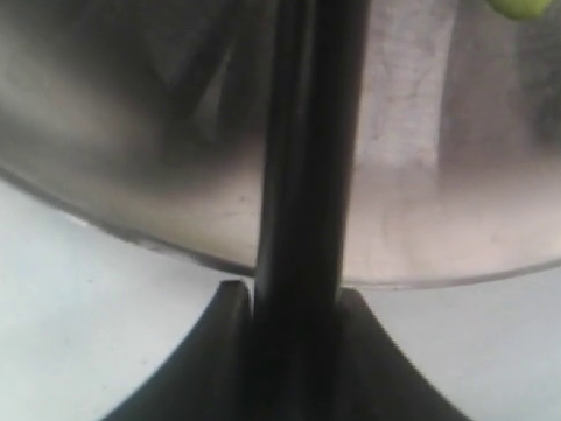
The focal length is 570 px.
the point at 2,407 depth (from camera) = 148 mm.
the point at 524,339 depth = 177 mm.
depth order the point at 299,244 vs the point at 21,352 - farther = The point at 21,352.
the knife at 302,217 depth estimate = 99 mm.
